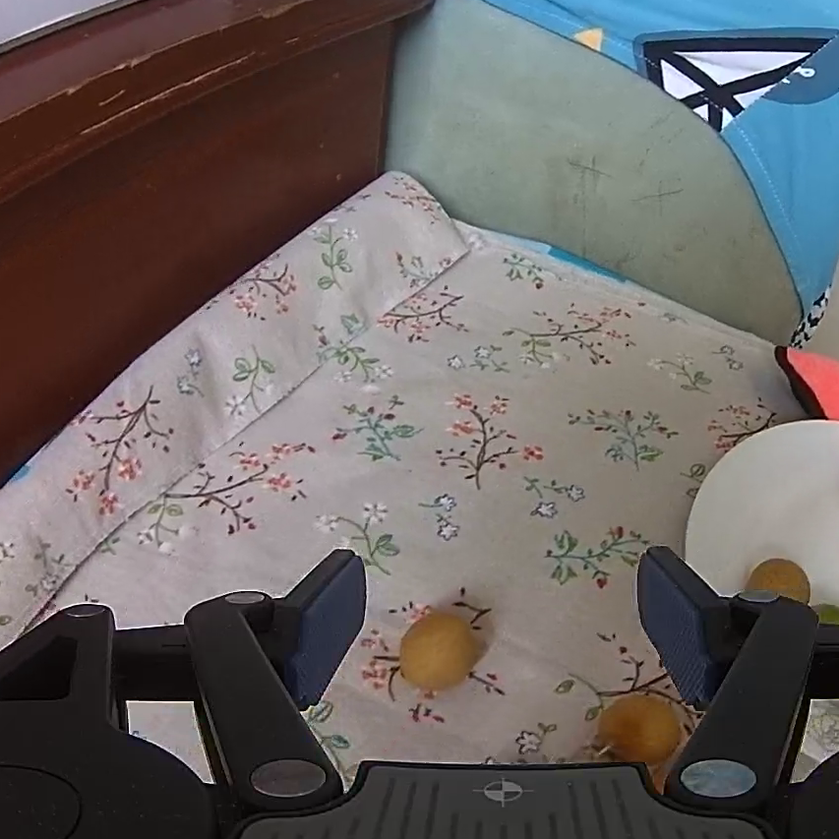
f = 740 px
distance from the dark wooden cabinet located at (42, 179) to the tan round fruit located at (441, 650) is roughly 0.226 meters
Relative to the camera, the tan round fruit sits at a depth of 0.249 meters.
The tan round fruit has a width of 0.027 meters.
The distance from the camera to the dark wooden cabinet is 0.224 meters.
